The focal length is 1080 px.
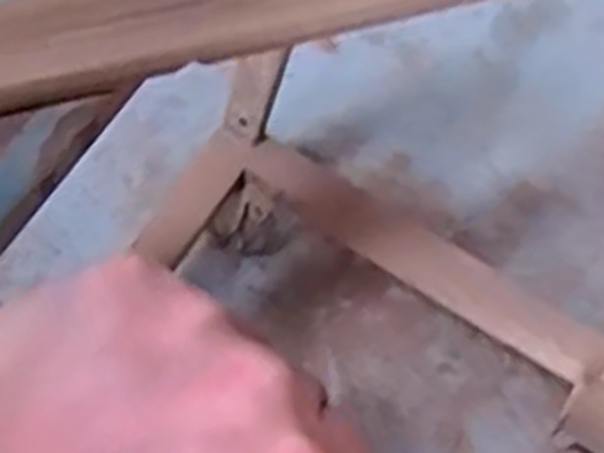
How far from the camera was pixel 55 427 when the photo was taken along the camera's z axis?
0.763 feet

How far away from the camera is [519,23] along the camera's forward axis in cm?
179.8

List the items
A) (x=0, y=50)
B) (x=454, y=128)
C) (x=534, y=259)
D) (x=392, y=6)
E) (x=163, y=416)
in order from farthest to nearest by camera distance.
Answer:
(x=454, y=128) → (x=534, y=259) → (x=392, y=6) → (x=0, y=50) → (x=163, y=416)

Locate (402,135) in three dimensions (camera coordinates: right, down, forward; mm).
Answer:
(150, -136, 1688)

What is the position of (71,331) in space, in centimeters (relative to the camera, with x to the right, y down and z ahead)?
(-5.3, 2.4, 24.3)

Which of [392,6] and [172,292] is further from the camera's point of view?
[392,6]

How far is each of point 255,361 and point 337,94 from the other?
141.7 centimetres

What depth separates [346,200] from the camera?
135.0cm

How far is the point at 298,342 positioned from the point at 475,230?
309mm

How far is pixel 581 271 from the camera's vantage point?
154.7 centimetres

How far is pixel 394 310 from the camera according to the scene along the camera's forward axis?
1.485m

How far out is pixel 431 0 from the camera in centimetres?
78.1

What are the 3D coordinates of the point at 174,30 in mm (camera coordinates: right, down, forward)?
(-84, -127, 712)

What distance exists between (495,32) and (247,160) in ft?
1.984

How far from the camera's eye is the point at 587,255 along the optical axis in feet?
5.074

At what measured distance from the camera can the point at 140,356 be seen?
9.45 inches

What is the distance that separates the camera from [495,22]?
5.796ft

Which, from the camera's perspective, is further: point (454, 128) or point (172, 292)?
point (454, 128)

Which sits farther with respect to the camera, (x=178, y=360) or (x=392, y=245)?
(x=392, y=245)

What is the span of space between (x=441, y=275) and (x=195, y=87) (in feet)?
1.521

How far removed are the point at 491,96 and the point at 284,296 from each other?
50.8 cm

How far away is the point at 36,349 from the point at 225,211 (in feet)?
3.775

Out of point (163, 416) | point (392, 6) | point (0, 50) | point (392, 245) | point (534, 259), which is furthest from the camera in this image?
point (534, 259)
